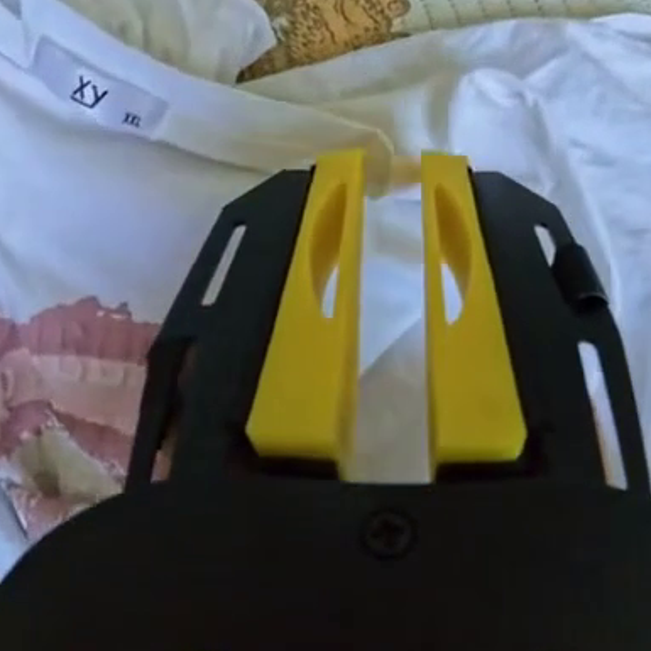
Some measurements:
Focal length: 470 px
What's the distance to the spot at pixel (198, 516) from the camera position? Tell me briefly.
Somewhere near 5.8 cm.

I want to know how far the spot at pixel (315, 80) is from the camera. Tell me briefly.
That's 20.7 cm.

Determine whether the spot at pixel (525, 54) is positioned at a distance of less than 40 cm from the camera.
yes

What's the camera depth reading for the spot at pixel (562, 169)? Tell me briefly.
The spot at pixel (562, 169) sits about 17.1 cm away.

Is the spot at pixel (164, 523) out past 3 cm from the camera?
yes

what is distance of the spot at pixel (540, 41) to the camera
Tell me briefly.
17.1 cm from the camera.

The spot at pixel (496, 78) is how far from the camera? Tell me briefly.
The spot at pixel (496, 78) sits about 17.3 cm away.

